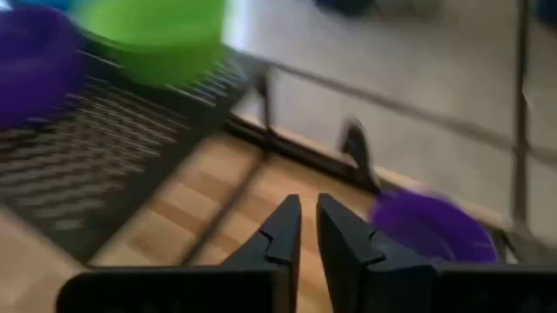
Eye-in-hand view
left or right the green bowl near <144, 43> - left
the purple mini bowl near <39, 37> L/R - left
the purple mini bowl near <39, 37> offset above or below gripper aim (wrist camera) - up: 3 inches
